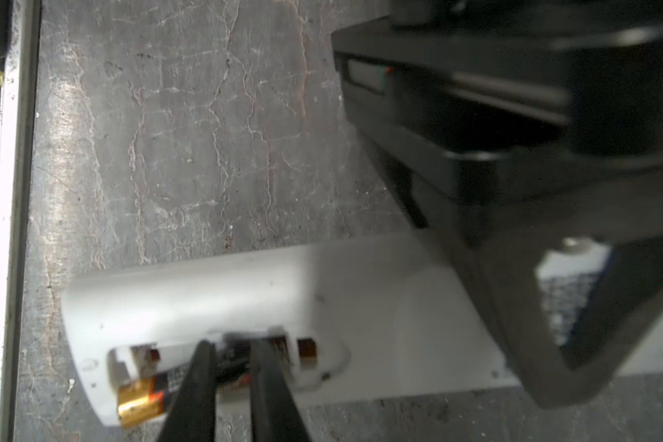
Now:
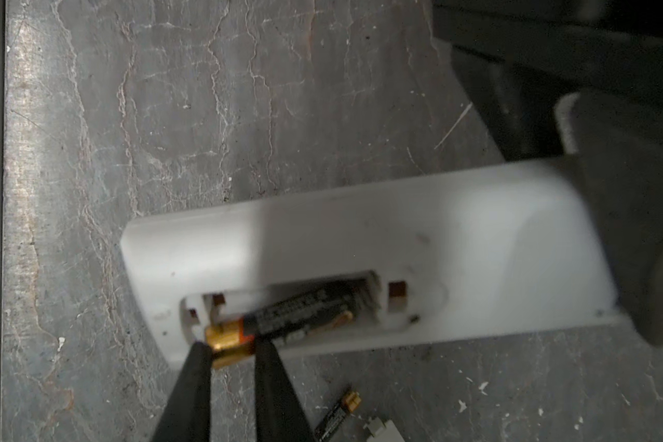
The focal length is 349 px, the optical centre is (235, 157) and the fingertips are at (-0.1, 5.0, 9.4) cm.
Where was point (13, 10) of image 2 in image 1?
[43, 83]
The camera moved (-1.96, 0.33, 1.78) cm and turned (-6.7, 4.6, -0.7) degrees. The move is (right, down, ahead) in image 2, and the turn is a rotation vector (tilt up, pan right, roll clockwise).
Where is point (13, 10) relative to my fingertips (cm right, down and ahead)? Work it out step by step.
Match in image 1: (43, 83)
Lens distortion: small, but non-square pixels can throw off triangulation
Depth by eye ≈ 19.4 cm
Right of the camera ≈ -12.3 cm
Down from the camera ≈ -7.7 cm
Offset = (right, down, depth) - fingertips = (-12.3, -7.7, 19.4) - (-0.1, 5.0, 9.4) = (-12.2, -12.7, 10.0) cm
Between the fingers? no
